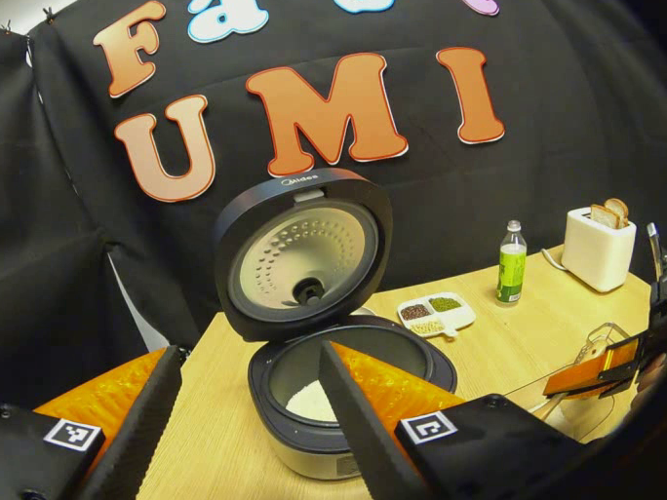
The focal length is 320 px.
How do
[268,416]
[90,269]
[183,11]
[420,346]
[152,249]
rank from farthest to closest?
1. [152,249]
2. [90,269]
3. [183,11]
4. [420,346]
5. [268,416]

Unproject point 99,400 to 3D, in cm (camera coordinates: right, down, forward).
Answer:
(-7.7, 6.7, 7.7)

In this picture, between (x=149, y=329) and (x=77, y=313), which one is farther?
(x=149, y=329)

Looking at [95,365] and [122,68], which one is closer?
[122,68]

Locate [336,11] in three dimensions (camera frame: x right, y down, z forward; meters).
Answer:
(0.073, -0.693, 0.596)

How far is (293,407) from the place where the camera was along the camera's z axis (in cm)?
38.2

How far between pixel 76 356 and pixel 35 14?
1.58 meters

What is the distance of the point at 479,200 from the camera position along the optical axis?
2.599 feet

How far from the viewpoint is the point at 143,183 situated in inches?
31.03

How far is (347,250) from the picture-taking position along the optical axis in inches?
16.15

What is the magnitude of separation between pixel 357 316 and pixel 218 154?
58.7cm

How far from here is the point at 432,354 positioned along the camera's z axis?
351 mm

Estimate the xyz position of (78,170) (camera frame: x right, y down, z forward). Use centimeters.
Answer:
(-83.3, -29.4, 74.7)

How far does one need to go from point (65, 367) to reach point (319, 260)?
32.93 inches

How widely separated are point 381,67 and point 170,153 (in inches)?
25.27

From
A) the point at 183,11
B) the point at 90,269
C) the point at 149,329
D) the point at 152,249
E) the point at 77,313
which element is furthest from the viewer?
the point at 149,329

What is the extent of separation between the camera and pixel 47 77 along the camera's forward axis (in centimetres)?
57.5

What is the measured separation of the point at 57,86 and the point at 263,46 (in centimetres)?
76.7

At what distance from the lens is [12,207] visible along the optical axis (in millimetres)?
494

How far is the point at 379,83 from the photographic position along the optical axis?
671 millimetres

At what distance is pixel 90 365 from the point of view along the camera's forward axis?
697mm

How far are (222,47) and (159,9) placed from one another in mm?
304

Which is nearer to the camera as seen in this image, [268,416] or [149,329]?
[268,416]
